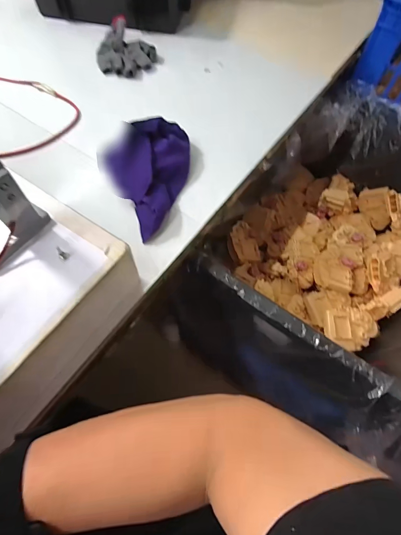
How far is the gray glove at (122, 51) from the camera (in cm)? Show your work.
Opposite edges: (113, 19), (157, 62)
True size ≈ 10.4 cm
Apparent size = √((157 − 113)² + (62 − 19)²) = 62 px
Focal length ≈ 310 px
Distance = focal length × true size ÷ apparent size = 310 × 10.4 ÷ 62 = 52.0 cm
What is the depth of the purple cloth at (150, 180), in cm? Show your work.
Opposite edges: (160, 117), (143, 243)
True size ≈ 16.3 cm
Apparent size = √((160 − 143)² + (243 − 117)²) = 127 px
Distance = focal length × true size ÷ apparent size = 310 × 16.3 ÷ 127 = 39.8 cm
